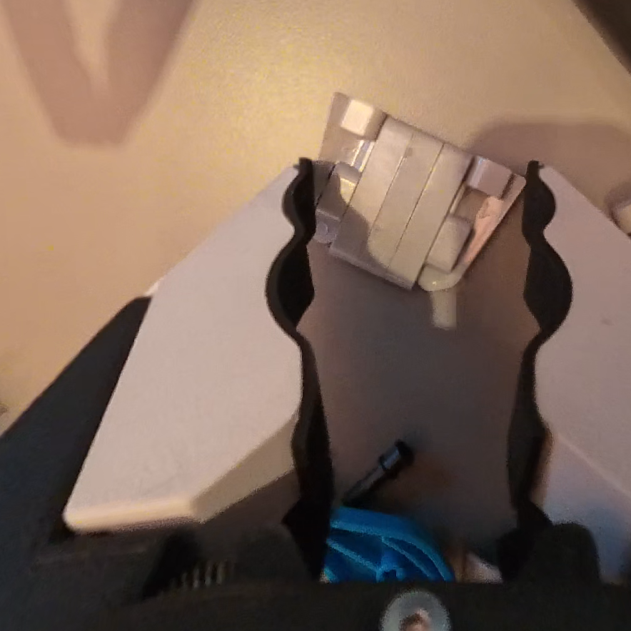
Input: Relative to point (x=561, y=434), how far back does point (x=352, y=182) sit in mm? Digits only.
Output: 78
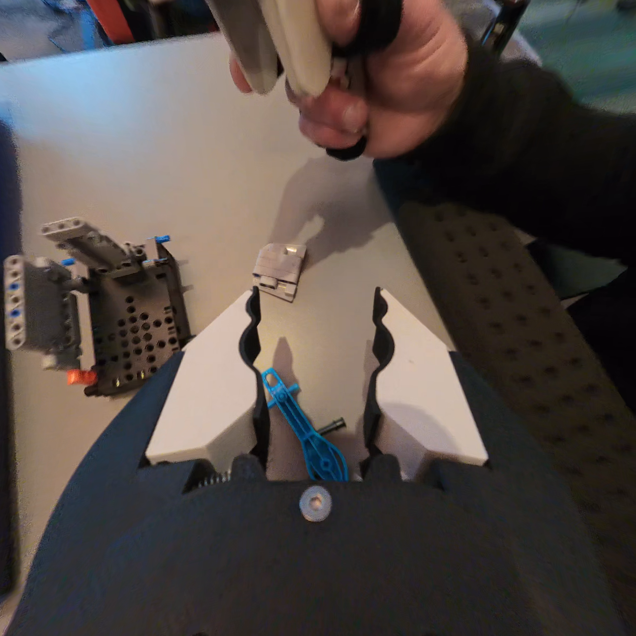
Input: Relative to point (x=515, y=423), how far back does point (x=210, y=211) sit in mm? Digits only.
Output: 185
